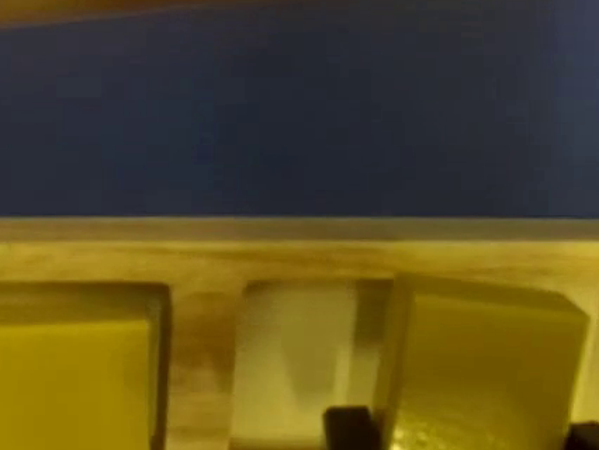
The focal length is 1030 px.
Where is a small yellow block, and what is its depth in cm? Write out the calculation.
Position in the image: (484, 341)
Endpoints: (377, 382), (569, 406)
Size in the image = √((569 - 377)² + (406 - 382)²) = 193 px
Real size ≈ 3.0 cm
Depth = focal length × real size / size in the image = 1030 × 3.0 / 193 = 16.0 cm
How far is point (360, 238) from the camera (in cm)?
17.2
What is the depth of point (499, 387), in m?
0.158
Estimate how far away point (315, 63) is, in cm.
16.9
